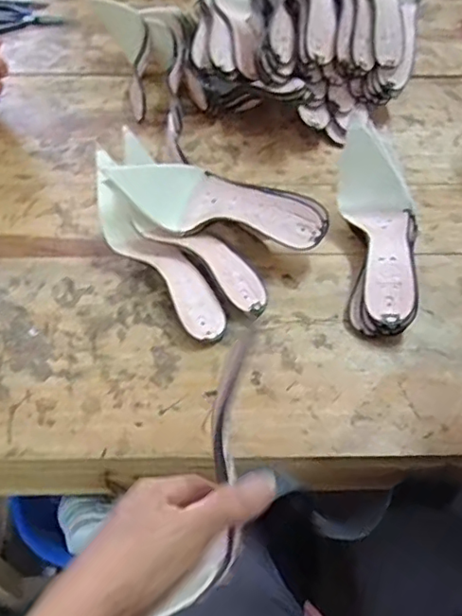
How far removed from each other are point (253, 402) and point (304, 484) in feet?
0.275

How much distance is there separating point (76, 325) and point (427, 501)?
0.373 meters

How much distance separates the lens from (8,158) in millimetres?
714

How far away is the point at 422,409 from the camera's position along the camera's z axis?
1.677 ft

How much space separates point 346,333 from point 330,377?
53 millimetres

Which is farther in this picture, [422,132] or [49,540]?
[49,540]

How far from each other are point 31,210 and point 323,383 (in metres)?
0.394

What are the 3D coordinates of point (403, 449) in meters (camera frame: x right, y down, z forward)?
(0.150, 0.123, 0.486)

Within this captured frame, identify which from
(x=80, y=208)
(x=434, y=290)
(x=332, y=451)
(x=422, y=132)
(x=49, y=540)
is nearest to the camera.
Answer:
(x=332, y=451)

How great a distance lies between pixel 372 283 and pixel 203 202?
0.207 m

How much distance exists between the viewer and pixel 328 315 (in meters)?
0.575

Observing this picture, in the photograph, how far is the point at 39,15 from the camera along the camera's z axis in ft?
3.060

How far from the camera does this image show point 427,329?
1.852 feet

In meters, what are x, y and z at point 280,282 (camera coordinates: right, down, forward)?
(0.053, -0.027, 0.598)

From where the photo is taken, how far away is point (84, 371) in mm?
535

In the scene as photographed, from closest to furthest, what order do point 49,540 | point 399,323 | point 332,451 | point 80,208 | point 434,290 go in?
1. point 332,451
2. point 399,323
3. point 434,290
4. point 80,208
5. point 49,540

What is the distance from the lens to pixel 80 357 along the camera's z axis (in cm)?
54.5

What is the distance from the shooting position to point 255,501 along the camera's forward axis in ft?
1.087

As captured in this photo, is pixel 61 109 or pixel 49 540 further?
pixel 49 540

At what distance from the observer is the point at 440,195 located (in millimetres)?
684

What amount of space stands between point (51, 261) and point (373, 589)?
510 millimetres

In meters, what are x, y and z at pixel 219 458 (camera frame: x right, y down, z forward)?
(-0.007, 0.095, 0.357)

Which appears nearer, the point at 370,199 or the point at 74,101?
the point at 370,199
